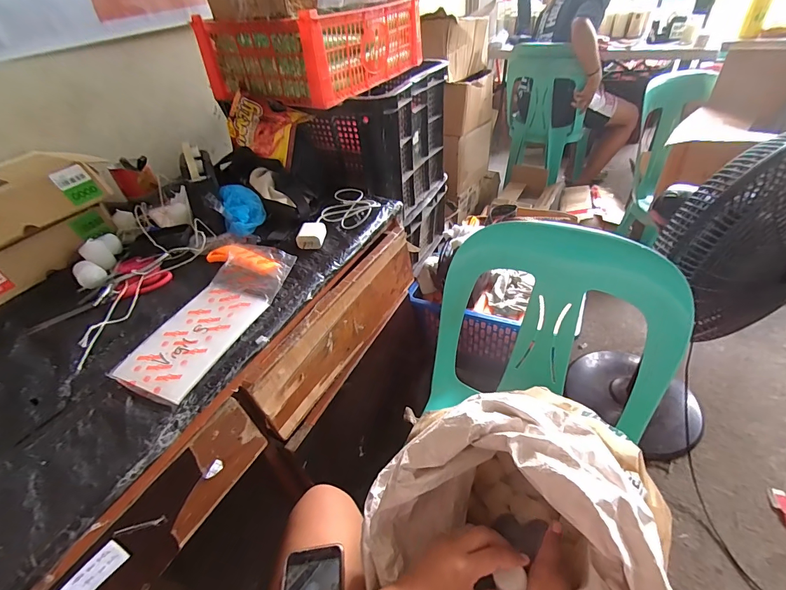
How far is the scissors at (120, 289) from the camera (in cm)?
59.9
